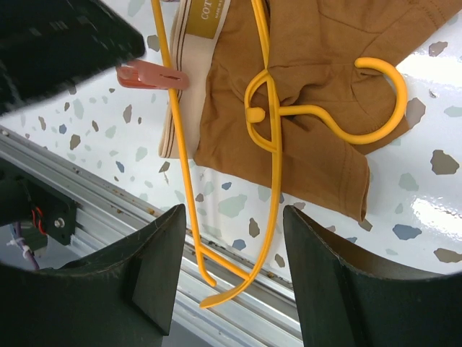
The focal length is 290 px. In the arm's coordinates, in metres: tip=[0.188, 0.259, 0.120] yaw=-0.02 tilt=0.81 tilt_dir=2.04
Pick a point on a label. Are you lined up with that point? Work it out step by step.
Label: pixel (206, 12)
Where the gripper would land if lowered vertically: (286, 181)
Error right in the image ≈ -0.059 m
Error up in the image ≈ 0.129 m
Image right, in the arm's axes = (cos(yaw), sin(yaw)) = (cos(-0.02), sin(-0.02)) = (1.000, -0.020)
Image up, in the arm's axes = (-sin(yaw), cos(yaw)) = (0.020, 1.000)
Move = error right * image right + error up * image up = -0.059 * (1.000, -0.020) + 0.129 * (0.020, 1.000) = (-0.056, 0.130) m
New position = tip + move = (0.188, 0.259) + (-0.056, 0.130) = (0.132, 0.389) m
Distance to move = sqrt((-0.056)^2 + 0.130^2) = 0.142 m
Lined up (within 0.02 m)? 0.142 >= 0.02, so no
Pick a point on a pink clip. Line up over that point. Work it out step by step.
Pink clip: pixel (143, 75)
Where the gripper would land if lowered vertically: (286, 181)
Error right in the image ≈ -0.083 m
Error up in the image ≈ 0.078 m
Image right, in the arm's axes = (cos(yaw), sin(yaw)) = (cos(-0.02), sin(-0.02)) = (1.000, -0.020)
Image up, in the arm's axes = (-sin(yaw), cos(yaw)) = (0.020, 1.000)
Move = error right * image right + error up * image up = -0.083 * (1.000, -0.020) + 0.078 * (0.020, 1.000) = (-0.081, 0.080) m
New position = tip + move = (0.188, 0.259) + (-0.081, 0.080) = (0.107, 0.339) m
Distance to move = sqrt((-0.081)^2 + 0.080^2) = 0.114 m
Already lined up (within 0.02 m)? 0.114 >= 0.02, so no
